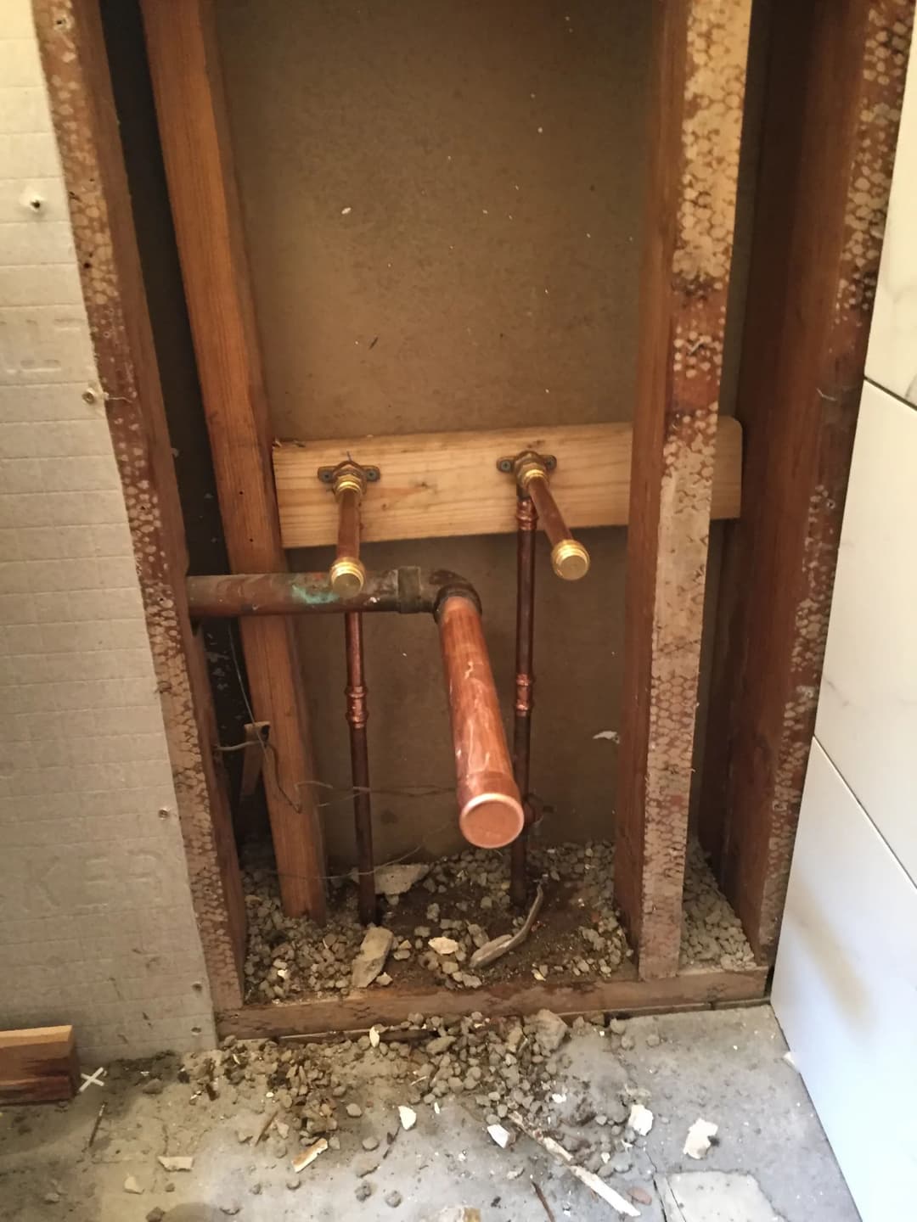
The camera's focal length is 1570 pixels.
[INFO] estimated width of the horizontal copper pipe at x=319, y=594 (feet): 0.1
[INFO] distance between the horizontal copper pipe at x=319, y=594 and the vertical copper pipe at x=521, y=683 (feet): 0.8
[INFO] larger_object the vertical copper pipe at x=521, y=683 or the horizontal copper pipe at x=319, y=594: vertical copper pipe
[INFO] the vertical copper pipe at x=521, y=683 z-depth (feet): 4.9
